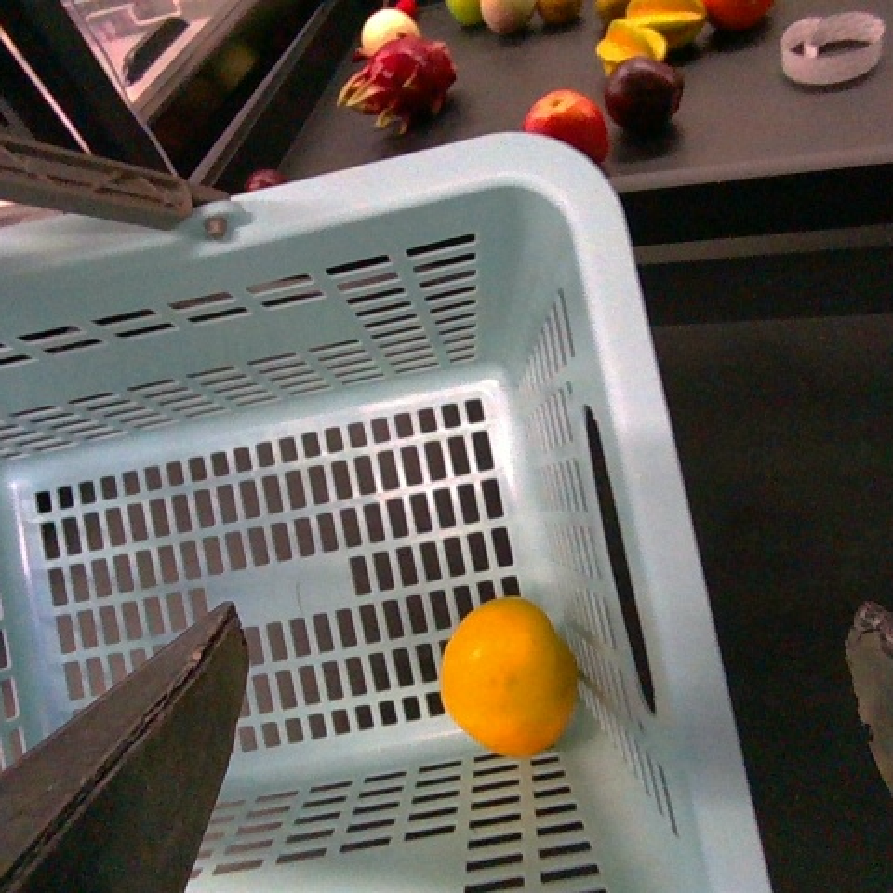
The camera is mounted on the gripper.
the dark red fruit @ 644,88 - width (millimetres): 78
the red apple @ 566,116 to the dark red fruit @ 644,88 dist (millimetres): 99
